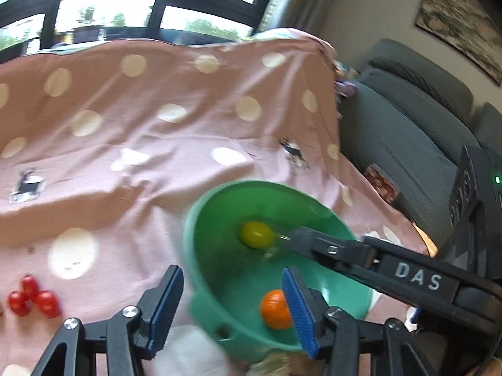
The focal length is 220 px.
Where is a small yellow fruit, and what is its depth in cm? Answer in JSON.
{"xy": [255, 234], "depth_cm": 27.3}
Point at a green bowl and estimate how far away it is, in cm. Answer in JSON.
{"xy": [231, 277], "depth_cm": 24.1}
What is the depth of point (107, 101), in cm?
36.3
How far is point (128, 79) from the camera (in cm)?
38.6
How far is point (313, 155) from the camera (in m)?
0.541
